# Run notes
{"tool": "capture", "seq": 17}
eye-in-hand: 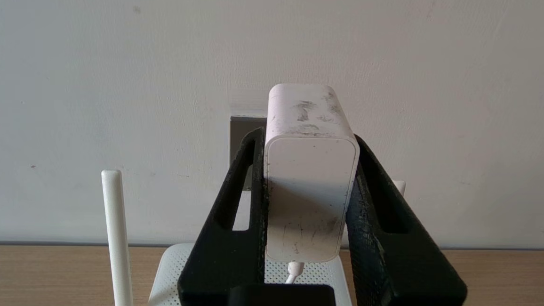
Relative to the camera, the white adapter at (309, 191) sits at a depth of 3.9 inches.
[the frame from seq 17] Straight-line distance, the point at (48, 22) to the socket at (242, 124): 6.8 inches.
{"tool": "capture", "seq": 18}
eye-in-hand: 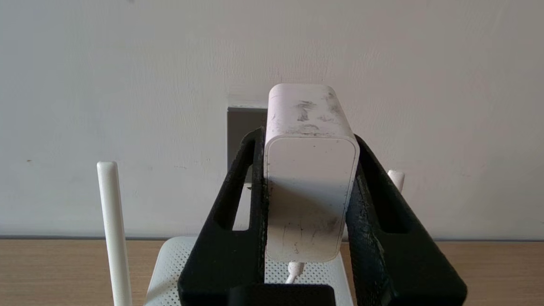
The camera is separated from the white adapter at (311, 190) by 3.9 inches.
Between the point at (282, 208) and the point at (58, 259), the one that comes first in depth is the point at (282, 208).
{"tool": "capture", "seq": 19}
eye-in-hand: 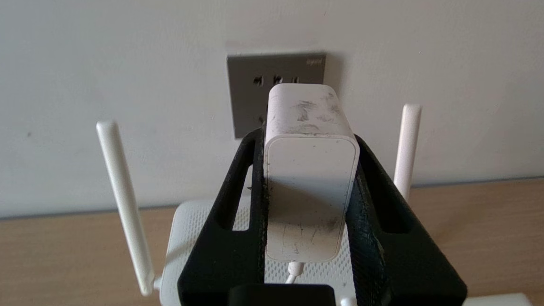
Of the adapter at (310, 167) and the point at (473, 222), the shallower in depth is the adapter at (310, 167).
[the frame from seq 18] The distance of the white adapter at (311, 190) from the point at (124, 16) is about 9.0 inches.
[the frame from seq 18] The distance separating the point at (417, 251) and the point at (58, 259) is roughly 15.6 inches.
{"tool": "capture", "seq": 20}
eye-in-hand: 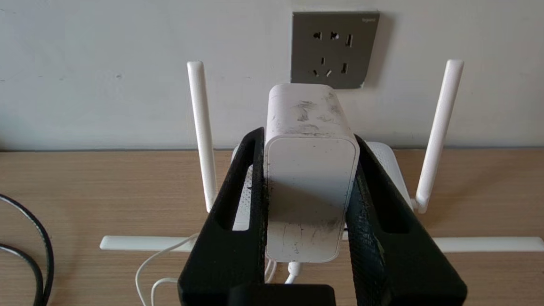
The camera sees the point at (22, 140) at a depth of 16.2 inches.
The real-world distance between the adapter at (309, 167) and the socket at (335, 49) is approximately 8.9 inches.
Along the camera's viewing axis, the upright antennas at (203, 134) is 11.4 inches out.
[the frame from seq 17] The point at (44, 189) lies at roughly 12.6 inches from the camera.
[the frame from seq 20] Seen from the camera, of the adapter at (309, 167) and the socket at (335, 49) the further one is the socket.
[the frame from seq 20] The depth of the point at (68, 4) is 11.6 inches.
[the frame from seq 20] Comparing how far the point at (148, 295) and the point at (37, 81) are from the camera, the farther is the point at (37, 81).
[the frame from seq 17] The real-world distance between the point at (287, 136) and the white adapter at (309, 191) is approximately 0.8 inches.
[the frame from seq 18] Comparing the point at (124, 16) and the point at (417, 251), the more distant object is the point at (124, 16).
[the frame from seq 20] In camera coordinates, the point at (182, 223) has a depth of 13.5 inches.
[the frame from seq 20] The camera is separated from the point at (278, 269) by 12.8 inches.
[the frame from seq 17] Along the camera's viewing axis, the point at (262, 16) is 9.9 inches out.
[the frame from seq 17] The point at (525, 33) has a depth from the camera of 11.0 inches.
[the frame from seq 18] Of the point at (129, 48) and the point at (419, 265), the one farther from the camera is the point at (129, 48).
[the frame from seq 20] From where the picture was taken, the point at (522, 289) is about 11.4 inches away.
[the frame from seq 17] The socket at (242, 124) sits 11.6 inches from the camera.
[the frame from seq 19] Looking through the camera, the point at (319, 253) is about 4.6 inches away.
